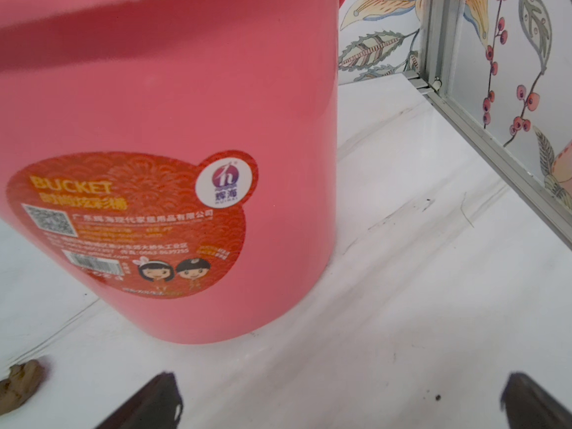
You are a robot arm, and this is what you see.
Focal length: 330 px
Operator: Please determine whether the spot at (469, 177) is closer to the camera than the spot at (0, 35). (Y/N)
Robot: N
Operator: What's the distance between the spot at (191, 252) and the coral-pink bucket at pixel (130, 74)?
Robot: 76 millimeters
Operator: If you measured straight from the spot at (469, 177) to the spot at (0, 35) with a ruler, what would you get?
Robot: 285 millimeters
Operator: What is the distance between the camera and the coral-pink bucket at pixel (130, 74)?
Robot: 98 millimeters
Operator: Camera-to-spot at (398, 412) range?
Robot: 163 millimeters
